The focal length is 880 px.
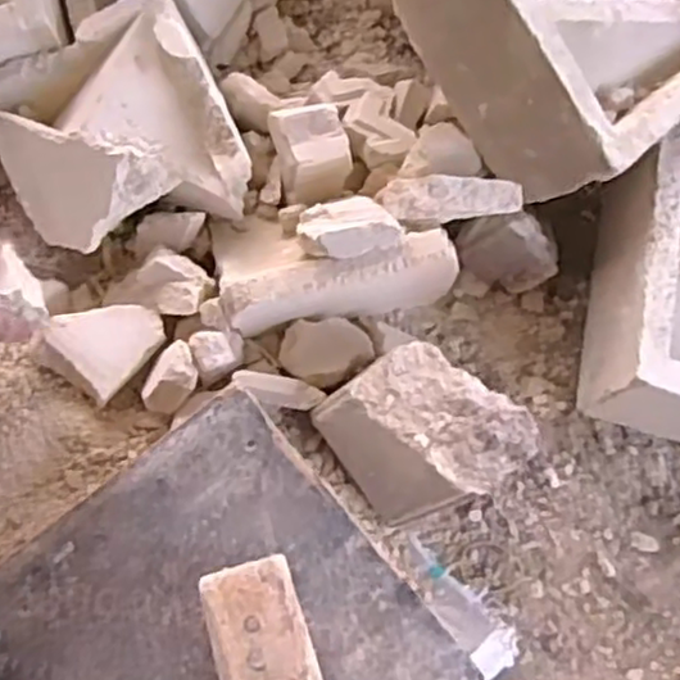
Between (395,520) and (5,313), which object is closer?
(5,313)

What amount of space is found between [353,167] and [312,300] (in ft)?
0.457

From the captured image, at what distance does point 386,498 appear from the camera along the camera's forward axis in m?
0.629

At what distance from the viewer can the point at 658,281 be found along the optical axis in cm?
63.7

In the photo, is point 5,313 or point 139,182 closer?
point 5,313

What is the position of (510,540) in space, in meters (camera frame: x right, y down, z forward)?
(0.121, 0.146, 0.668)

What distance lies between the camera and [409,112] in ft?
2.477

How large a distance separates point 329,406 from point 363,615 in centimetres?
14.3

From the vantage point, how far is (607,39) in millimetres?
639

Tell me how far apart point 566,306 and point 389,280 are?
176mm

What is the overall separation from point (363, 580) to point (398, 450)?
87 mm

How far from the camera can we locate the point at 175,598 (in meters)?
0.552

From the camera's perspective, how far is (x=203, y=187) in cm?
64.7

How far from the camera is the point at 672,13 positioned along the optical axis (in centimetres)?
67.5

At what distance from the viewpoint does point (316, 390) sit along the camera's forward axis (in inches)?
25.36

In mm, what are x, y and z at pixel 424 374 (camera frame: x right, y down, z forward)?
(55, 23, 611)

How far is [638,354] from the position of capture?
0.623 metres

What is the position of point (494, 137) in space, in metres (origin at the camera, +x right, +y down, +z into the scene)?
(0.112, -0.150, 0.666)

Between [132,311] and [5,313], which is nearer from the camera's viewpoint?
[5,313]

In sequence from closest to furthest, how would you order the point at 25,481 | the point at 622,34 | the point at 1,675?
1. the point at 1,675
2. the point at 25,481
3. the point at 622,34

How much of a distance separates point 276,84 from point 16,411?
14.17 inches

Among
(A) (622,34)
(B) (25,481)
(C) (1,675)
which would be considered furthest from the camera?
(A) (622,34)

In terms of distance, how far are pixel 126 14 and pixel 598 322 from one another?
431mm
